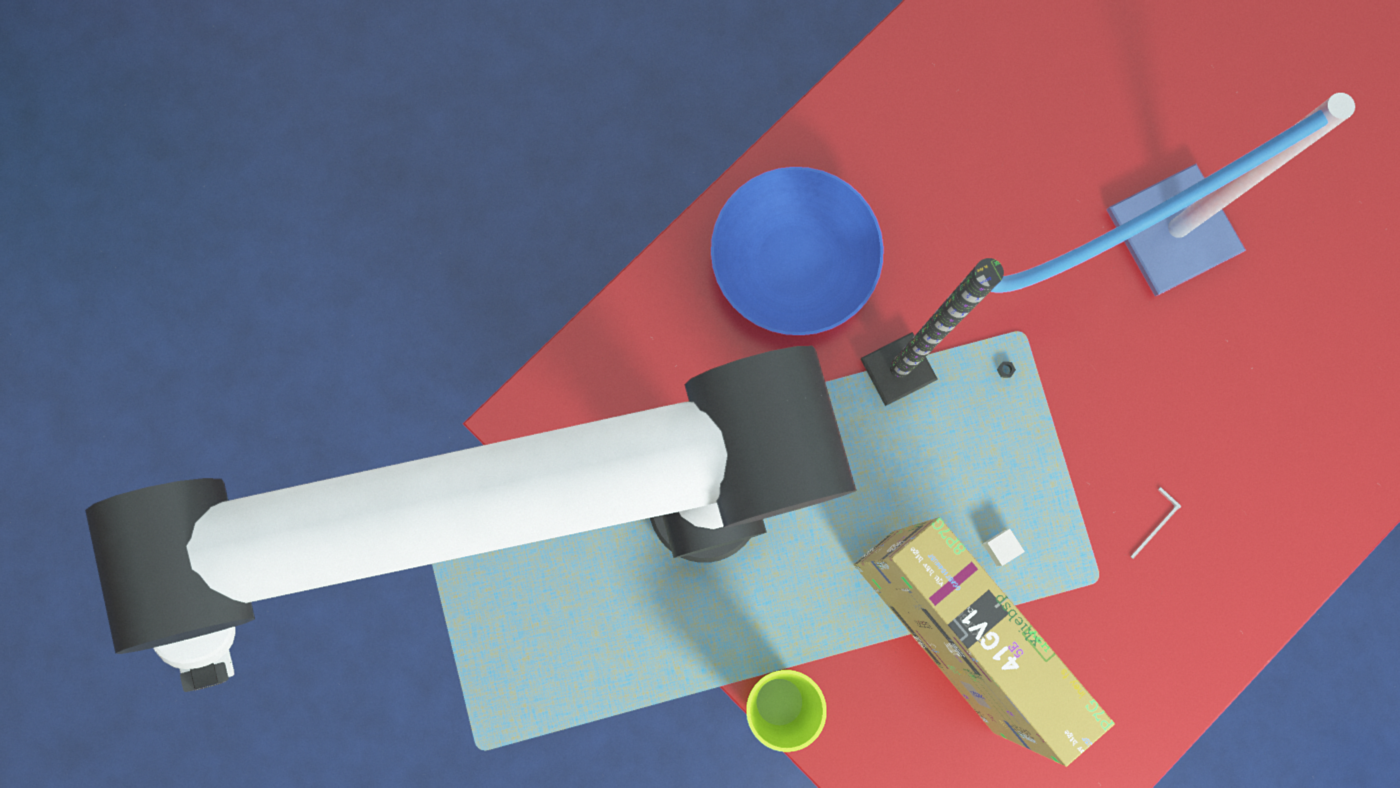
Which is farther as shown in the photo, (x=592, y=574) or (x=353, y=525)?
(x=592, y=574)

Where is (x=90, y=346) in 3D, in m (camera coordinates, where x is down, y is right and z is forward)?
(-0.078, -1.002, 2.275)

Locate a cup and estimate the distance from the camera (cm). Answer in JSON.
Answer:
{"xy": [786, 710], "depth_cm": 140.1}

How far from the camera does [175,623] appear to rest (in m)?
0.85

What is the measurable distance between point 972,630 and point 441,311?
53.48 inches

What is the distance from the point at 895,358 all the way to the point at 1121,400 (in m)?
0.25

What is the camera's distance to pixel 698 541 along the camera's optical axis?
1.21 m

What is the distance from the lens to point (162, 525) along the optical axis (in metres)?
0.86

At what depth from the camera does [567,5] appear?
236.5cm

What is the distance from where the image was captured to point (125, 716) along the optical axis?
219.1 cm

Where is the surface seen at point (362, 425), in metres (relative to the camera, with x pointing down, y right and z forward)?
(0.051, -0.551, 2.260)

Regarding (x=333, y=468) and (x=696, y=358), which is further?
(x=333, y=468)

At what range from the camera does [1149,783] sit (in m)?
1.40

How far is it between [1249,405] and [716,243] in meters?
0.58

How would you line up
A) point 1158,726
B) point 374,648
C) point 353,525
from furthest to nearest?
point 374,648 > point 1158,726 > point 353,525

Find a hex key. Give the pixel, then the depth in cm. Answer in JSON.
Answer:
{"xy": [1160, 524], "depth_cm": 143.0}

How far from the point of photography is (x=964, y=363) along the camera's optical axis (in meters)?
1.46

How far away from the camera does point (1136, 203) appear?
4.808 feet

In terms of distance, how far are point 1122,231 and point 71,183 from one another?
5.941ft
